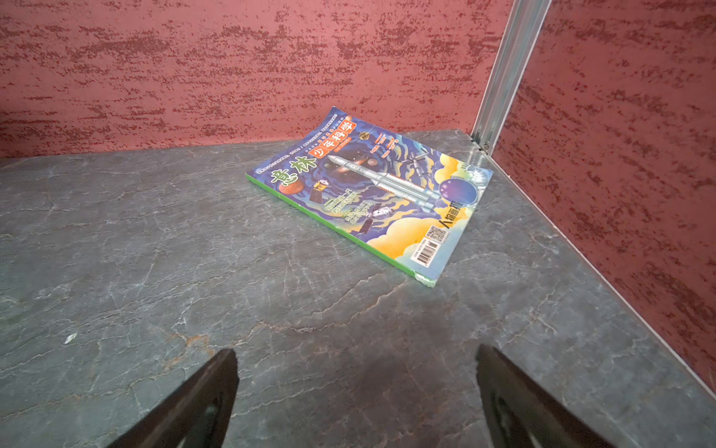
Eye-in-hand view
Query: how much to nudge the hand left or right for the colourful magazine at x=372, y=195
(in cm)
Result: right: 2 cm
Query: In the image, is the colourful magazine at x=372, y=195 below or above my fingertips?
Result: above
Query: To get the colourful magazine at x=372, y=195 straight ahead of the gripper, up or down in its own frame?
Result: down
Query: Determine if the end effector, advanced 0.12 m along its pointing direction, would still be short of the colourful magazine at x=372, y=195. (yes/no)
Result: yes
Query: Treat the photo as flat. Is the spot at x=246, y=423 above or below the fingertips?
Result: below
